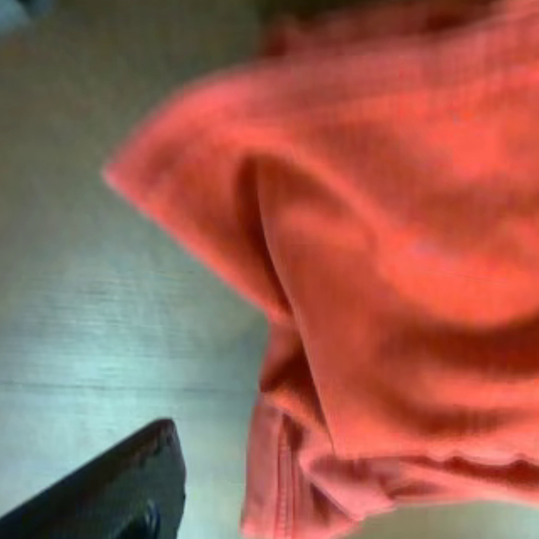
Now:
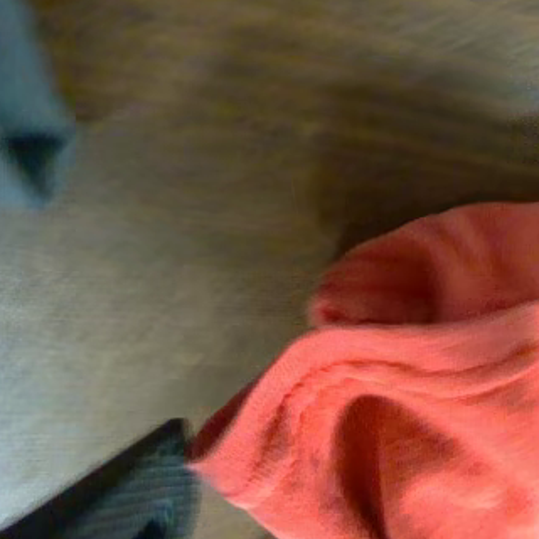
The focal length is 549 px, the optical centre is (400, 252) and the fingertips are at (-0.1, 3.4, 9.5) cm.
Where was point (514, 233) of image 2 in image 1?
[371, 22]
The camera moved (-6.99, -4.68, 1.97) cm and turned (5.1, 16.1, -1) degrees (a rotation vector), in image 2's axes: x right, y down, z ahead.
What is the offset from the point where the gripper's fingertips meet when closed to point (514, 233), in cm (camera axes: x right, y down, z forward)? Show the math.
Match in image 1: (371, 22)
Lens distortion: small
With the camera's turn undone = (371, 22) rotated by (-5.1, -16.1, 1) degrees = (217, 65)
Disparity in x = 217 - 514 = -297 px
Pixels from centre = 217 - 400 = -183 px
Depth = (focal length * move right - pixels from centre * move ahead) / disparity = (549 * (-6.99) - (-183) * 1.97) / (-297) = (-3837.51 - (-360.51)) / (-297) = -3477 / (-297) = 11.7 cm
Right of the camera = (x - centre x) * depth / focal length = (514 - 400) * 11.7 / 549 = 2.4 cm
Down from the camera = (y - centre y) * depth / focal length = (233 - 252) * 11.7 / 549 = -0.4 cm
Offset = (right, down, depth) - fingertips = (2.4, -0.4, 11.7) - (-0.1, 3.4, 9.5) = (2.5, -3.8, 2.2) cm
Between the fingers? no
